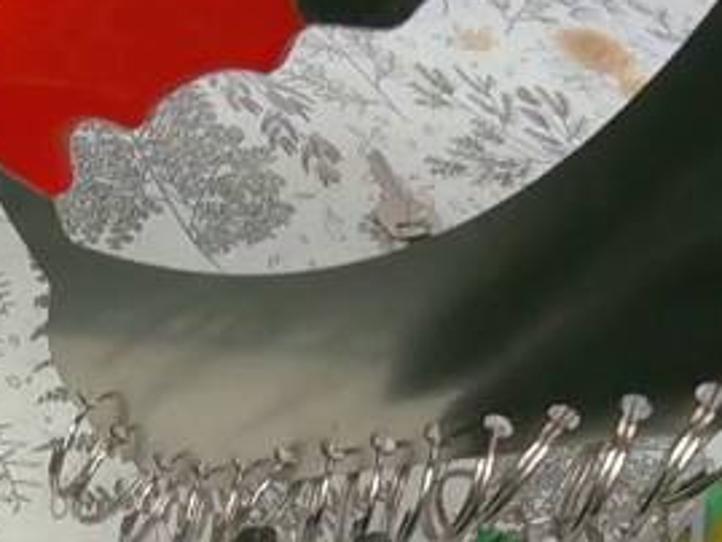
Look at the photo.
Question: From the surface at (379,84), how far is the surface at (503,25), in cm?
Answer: 10.1

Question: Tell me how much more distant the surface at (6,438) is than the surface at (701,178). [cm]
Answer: 17.7

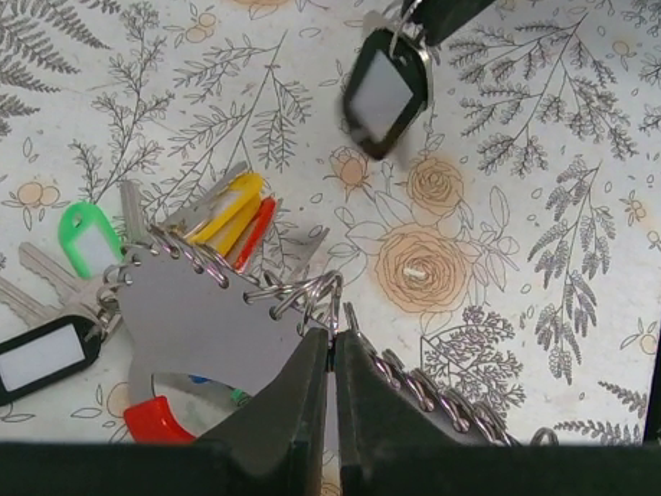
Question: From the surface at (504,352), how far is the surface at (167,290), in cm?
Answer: 13.5

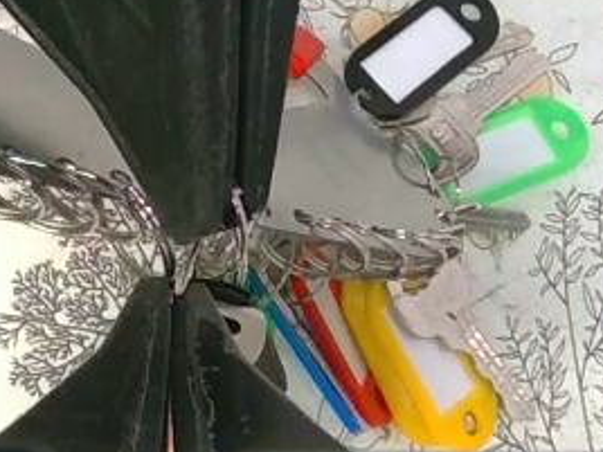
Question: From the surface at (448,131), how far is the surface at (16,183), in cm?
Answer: 12.4

